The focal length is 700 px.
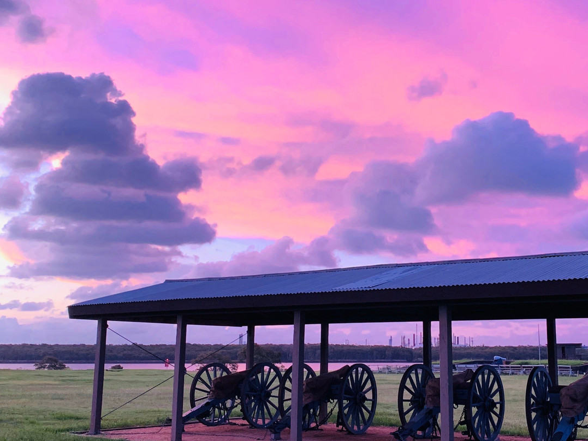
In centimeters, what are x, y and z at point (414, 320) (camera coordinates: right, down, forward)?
(324, 269, 1897)

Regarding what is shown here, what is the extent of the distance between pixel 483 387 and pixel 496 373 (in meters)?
0.49

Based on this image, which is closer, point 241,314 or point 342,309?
point 342,309

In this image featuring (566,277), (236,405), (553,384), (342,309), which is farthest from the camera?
(236,405)

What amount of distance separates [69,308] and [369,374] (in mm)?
7729

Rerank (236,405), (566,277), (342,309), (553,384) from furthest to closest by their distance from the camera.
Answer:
(236,405)
(553,384)
(342,309)
(566,277)

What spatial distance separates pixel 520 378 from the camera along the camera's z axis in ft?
169

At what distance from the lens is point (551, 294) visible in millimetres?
10467

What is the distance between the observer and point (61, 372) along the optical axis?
6347cm

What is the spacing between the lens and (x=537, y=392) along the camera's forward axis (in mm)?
14709

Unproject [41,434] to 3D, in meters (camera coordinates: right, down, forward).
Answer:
(-6.20, 5.26, 17.27)

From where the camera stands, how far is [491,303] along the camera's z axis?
1152 cm

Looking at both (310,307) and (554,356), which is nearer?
(310,307)

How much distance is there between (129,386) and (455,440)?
3156 centimetres

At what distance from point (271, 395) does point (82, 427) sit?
17.4ft

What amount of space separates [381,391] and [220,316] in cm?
2372

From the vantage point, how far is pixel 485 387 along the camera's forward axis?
1512 centimetres

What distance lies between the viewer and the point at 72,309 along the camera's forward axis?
1756 centimetres

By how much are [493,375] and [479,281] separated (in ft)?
14.6

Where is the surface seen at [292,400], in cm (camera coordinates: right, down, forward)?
(-2, 345, 1350)

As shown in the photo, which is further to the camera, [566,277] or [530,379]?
[530,379]

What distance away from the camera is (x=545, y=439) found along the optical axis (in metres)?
14.6

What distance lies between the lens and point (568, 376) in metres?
51.6
